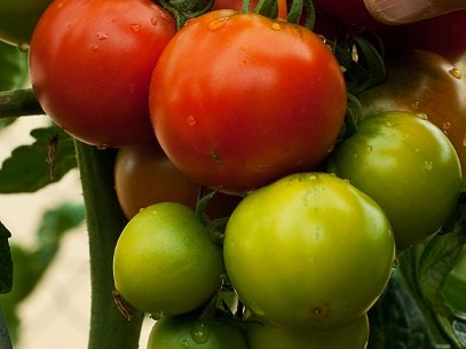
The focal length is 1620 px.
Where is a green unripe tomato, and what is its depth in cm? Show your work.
Position in the image: (308, 252)
Opposite edges: (224, 251), (394, 253)
Span in the image = √((394 − 224)² + (253 − 251)²) = 170 px
Real span ≈ 4.7 cm
Distance from the camera = focal length × real span / span in the image = 1620 × 4.7 / 170 = 44.8 cm
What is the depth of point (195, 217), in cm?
48.0
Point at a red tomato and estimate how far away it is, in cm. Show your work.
Position in the image: (246, 100)
Opposite edges: (150, 102), (345, 97)
Span in the image = √((345 − 150)² + (102 − 97)²) = 195 px
Real span ≈ 5.7 cm
Distance from the camera = focal length × real span / span in the image = 1620 × 5.7 / 195 = 47.4 cm
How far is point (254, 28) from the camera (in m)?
0.479
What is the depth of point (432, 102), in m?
0.523
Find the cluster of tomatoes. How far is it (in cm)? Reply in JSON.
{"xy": [266, 127], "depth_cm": 47.0}
